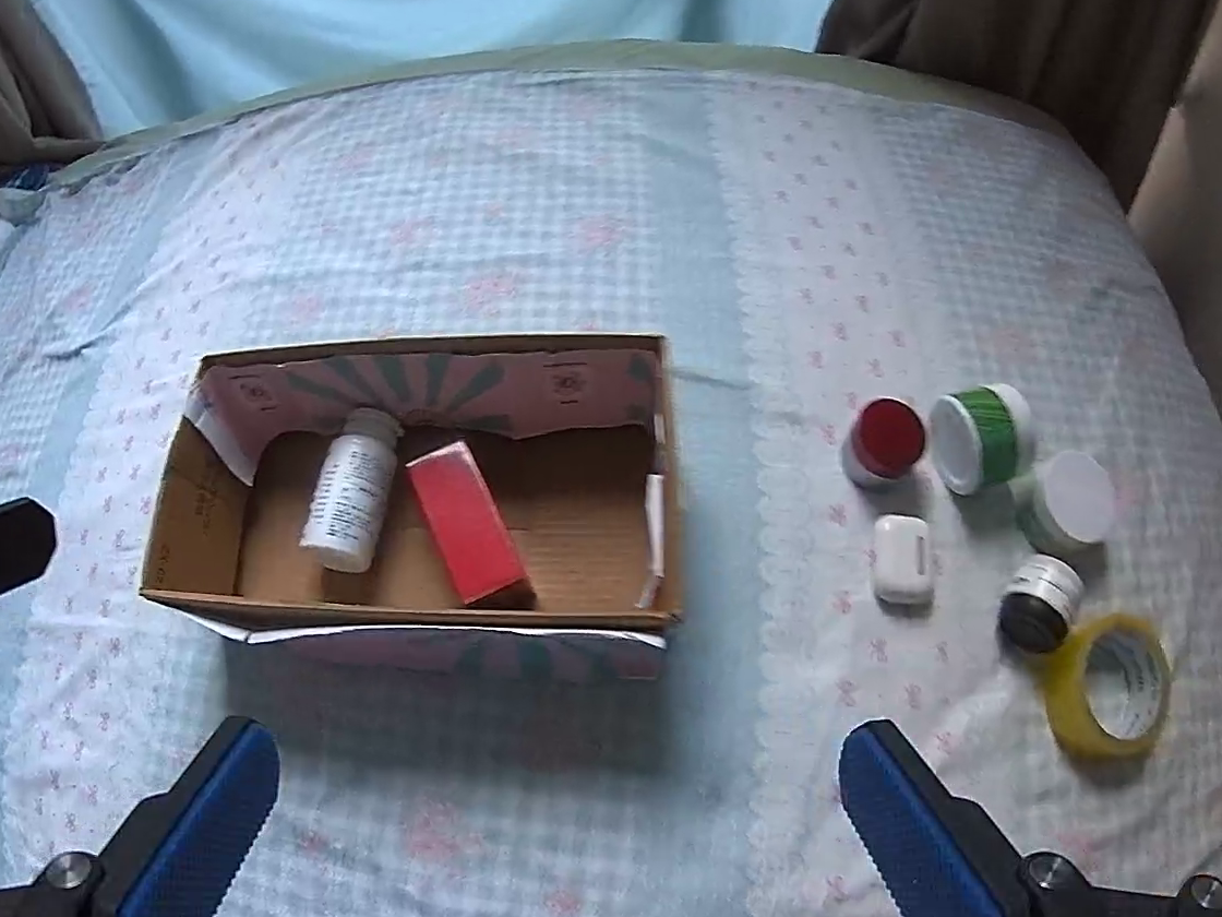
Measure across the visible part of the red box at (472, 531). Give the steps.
True size ≈ 4.1 cm
Edges: (437, 547), (501, 519)
Apparent size = √((501 - 437)² + (547 - 519)²) = 70 px
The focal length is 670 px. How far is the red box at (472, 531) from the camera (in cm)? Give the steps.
Depth = focal length · true size / apparent size = 670 · 4.1 / 70 = 39.2 cm
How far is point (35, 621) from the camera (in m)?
0.447
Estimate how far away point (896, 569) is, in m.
0.377
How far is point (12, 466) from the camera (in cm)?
51.4
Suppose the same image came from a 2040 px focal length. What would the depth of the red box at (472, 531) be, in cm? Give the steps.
Depth = focal length · true size / apparent size = 2040 · 4.1 / 70 = 119.5 cm
